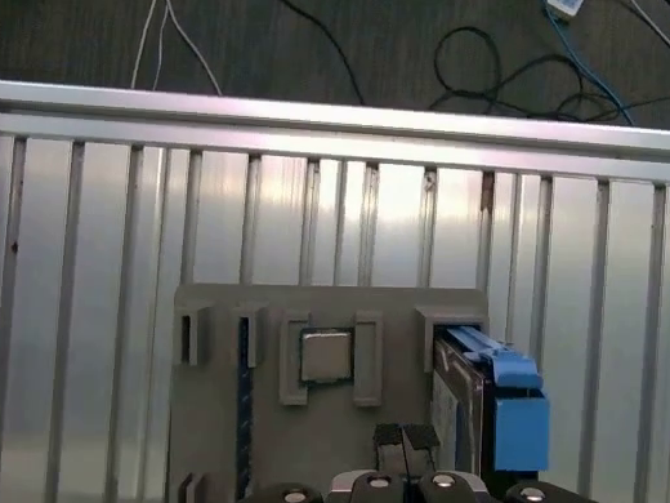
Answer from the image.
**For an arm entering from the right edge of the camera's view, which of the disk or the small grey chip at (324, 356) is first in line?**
The disk.

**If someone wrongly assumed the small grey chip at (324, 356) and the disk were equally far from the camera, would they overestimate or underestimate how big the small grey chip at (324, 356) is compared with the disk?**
Underestimate.

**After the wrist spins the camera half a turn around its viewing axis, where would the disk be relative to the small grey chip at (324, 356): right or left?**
Left.

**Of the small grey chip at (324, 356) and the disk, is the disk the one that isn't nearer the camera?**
No.

